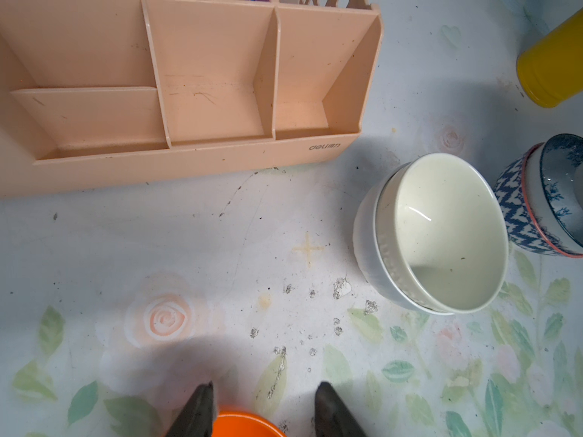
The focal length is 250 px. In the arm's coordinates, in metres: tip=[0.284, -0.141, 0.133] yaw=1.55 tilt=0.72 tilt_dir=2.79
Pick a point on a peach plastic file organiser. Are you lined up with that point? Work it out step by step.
Peach plastic file organiser: at (64, 95)
Where the gripper would land, going straight down: (225, 334)
Error right in the image: about -0.106 m
Error up in the image: about 0.138 m
Image right, in the arm's axes = (cos(yaw), sin(yaw)) = (cos(1.55), sin(1.55)) = (0.021, 1.000)
Image up, in the arm's axes = (-sin(yaw), cos(yaw)) = (-1.000, 0.021)
Move = error right * image right + error up * image up = -0.106 * (0.021, 1.000) + 0.138 * (-1.000, 0.021) = (-0.140, -0.103) m
New position = tip + move = (0.284, -0.141) + (-0.140, -0.103) = (0.144, -0.244) m
Distance to move = sqrt((-0.140)^2 + (-0.103)^2) = 0.174 m
Lined up (within 0.02 m)? 0.174 >= 0.02, so no
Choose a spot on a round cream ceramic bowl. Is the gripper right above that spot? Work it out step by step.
Round cream ceramic bowl: at (439, 218)
Where the gripper would land, going straight down: (225, 334)
Error right in the image: about 0.183 m
Error up in the image: about 0.092 m
Image right, in the arm's axes = (cos(yaw), sin(yaw)) = (cos(1.55), sin(1.55)) = (0.021, 1.000)
Image up, in the arm's axes = (-sin(yaw), cos(yaw)) = (-1.000, 0.021)
Move = error right * image right + error up * image up = 0.183 * (0.021, 1.000) + 0.092 * (-1.000, 0.021) = (-0.088, 0.185) m
New position = tip + move = (0.284, -0.141) + (-0.088, 0.185) = (0.196, 0.044) m
Distance to move = sqrt((-0.088)^2 + 0.185^2) = 0.205 m
Lined up (within 0.02 m)? 0.205 >= 0.02, so no
